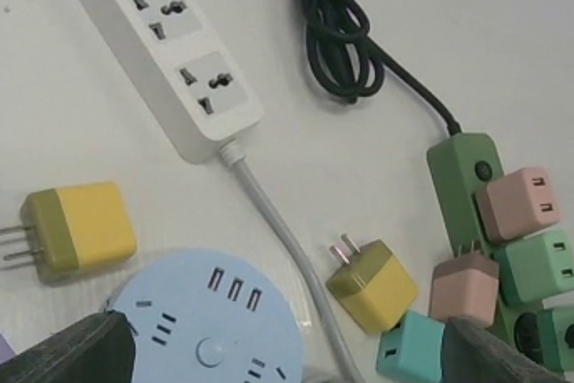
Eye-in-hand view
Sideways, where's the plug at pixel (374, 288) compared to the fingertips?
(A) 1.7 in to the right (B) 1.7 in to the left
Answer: (A)
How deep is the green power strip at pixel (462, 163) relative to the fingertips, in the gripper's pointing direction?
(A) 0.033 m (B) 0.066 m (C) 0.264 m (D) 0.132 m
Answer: (C)
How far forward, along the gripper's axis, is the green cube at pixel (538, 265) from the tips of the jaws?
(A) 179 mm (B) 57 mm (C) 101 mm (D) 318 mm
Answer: (A)
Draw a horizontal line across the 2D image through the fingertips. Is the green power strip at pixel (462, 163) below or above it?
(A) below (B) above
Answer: (B)
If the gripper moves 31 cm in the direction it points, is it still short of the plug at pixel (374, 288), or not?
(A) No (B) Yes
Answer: (A)
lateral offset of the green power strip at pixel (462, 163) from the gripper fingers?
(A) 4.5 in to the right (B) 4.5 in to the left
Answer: (A)
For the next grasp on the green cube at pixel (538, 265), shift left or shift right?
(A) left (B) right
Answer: (B)
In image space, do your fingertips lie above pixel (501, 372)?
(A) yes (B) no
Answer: (A)
